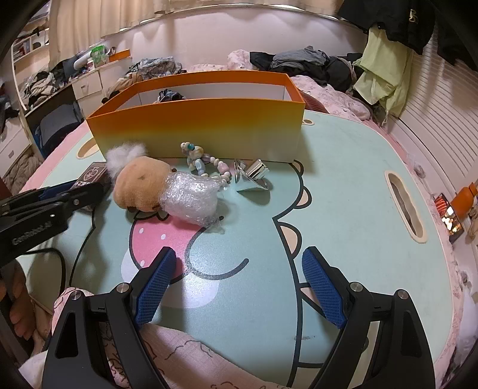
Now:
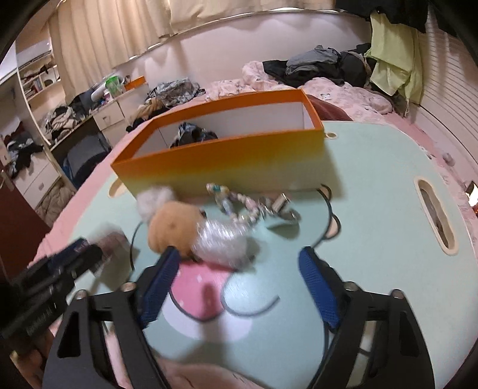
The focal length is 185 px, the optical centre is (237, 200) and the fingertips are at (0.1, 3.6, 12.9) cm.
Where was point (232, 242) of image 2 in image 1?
[203, 196]
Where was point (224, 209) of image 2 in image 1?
[196, 169]
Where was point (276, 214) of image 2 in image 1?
[249, 178]
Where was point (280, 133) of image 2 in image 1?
[261, 99]
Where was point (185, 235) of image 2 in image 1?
[154, 187]
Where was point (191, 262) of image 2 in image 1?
[156, 220]
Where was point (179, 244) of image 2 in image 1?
[145, 195]
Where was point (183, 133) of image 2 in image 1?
[163, 97]
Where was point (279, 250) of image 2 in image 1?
[249, 214]
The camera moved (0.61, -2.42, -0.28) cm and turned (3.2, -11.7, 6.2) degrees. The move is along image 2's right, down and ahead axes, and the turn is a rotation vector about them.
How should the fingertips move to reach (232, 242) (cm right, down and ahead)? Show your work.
In image 1: (203, 196)
Lens distortion: small
With the camera's turn undone = (203, 196) rotated by (-3.2, 11.7, -6.2) degrees = (241, 208)
Parallax in y = 208 - 242 = -34 px
Pixels from centre = 208 - 200 = 8 px
Depth = (focal length × move down - pixels from centre × move ahead) / parallax = (185 × (-2.42) - 8 × (-0.28)) / (-34) = (-447.7 - (-2.24)) / (-34) = -445.46 / (-34) = 13.1 cm
Right of the camera = (x - centre x) × depth / focal length = (232 - 237) × 13.1 / 185 = -0.4 cm
Down from the camera = (y - centre y) × depth / focal length = (242 - 200) × 13.1 / 185 = 3.0 cm
Offset = (right, down, depth) - fingertips = (-0.4, 3.0, 13.1) - (0.1, 3.6, 12.9) = (-0.5, -0.6, 0.2) cm
Between the fingers? yes
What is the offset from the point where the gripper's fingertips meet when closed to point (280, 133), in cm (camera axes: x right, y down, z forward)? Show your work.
In image 1: (261, 99)
Lens distortion: too large to triangulate
Depth ≈ 13.0 cm
Right of the camera ≈ 3.2 cm
Down from the camera ≈ -5.1 cm
Offset = (right, down, depth) - fingertips = (3.2, -5.1, 13.0) - (0.1, 3.6, 12.9) = (3.1, -8.7, 0.1) cm
Between the fingers? no
